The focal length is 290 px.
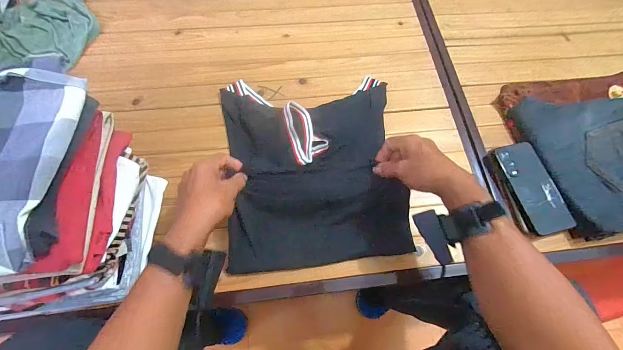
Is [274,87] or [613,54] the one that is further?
[613,54]

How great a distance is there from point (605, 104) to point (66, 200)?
87.7cm

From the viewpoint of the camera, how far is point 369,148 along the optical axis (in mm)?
510

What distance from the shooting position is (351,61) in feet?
2.080

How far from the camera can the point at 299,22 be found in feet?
2.179

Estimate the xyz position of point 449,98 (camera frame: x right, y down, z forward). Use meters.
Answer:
(0.281, -0.156, 0.597)

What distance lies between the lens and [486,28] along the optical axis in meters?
0.687

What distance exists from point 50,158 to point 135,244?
21.3 cm

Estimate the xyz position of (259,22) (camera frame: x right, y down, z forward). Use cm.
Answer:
(-11.8, -34.7, 66.5)

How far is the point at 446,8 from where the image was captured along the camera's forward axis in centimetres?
70.8

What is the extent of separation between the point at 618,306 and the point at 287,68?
1.223 m

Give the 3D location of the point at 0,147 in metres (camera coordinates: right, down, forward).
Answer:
(-0.303, -0.027, 0.286)

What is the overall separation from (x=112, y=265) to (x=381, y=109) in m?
0.504

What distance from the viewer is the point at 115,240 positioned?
1.291ft

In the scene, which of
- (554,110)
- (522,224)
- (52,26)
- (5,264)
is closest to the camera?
(5,264)

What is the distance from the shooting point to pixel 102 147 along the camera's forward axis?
383mm

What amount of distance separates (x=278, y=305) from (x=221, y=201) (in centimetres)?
50.7

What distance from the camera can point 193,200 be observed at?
348 mm

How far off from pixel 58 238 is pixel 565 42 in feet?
3.228

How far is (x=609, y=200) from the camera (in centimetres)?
49.3

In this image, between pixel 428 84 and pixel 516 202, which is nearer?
pixel 516 202

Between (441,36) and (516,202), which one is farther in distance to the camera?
(441,36)

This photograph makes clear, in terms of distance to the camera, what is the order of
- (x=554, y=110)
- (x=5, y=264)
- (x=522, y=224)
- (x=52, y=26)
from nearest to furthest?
1. (x=5, y=264)
2. (x=522, y=224)
3. (x=554, y=110)
4. (x=52, y=26)
